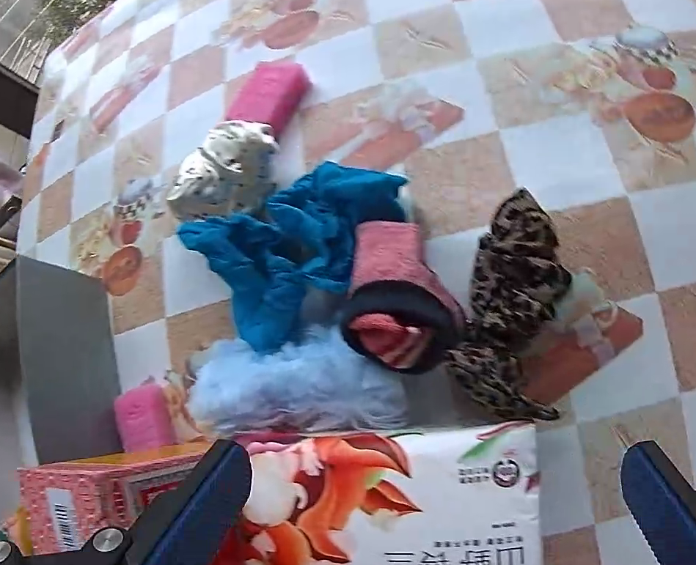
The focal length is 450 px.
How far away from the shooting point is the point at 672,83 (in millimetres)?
234

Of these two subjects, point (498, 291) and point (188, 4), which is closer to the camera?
point (498, 291)

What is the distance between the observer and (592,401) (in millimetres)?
221

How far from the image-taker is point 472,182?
0.884 ft

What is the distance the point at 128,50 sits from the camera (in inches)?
16.71

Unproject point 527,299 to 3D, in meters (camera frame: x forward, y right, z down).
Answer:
(0.197, 0.082, 0.007)

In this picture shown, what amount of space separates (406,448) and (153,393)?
0.668 ft

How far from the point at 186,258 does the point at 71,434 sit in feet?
0.517

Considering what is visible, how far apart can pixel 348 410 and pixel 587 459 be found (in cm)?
13.8

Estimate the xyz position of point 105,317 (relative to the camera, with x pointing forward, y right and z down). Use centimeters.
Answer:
(34.9, -21.1, 2.6)

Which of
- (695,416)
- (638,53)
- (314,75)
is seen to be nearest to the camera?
(695,416)

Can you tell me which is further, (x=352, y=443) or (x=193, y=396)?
(x=193, y=396)

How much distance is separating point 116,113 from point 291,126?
0.745ft

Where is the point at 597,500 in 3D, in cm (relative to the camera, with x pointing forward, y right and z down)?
(20.8, 13.9, 12.5)

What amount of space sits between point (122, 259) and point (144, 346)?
0.083m

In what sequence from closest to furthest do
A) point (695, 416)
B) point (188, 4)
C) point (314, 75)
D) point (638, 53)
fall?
1. point (695, 416)
2. point (638, 53)
3. point (314, 75)
4. point (188, 4)

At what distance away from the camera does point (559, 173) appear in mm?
252

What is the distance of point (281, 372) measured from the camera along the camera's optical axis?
24.2cm

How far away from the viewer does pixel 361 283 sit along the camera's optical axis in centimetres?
20.8

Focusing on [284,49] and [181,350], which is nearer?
[181,350]

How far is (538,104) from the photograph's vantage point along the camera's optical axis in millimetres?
265

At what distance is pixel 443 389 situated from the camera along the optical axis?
0.823 feet

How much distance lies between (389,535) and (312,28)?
1.206ft
